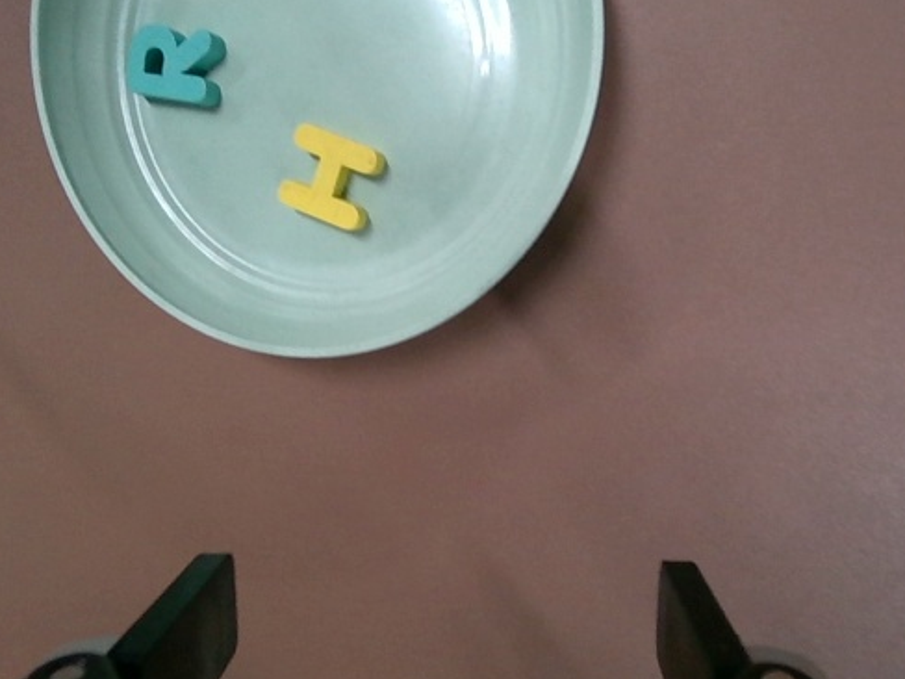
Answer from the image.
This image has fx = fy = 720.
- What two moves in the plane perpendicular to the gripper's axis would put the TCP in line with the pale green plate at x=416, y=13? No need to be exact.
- 0.02 meters to the left / 0.16 meters up
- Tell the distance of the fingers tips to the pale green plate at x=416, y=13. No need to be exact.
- 0.18 meters
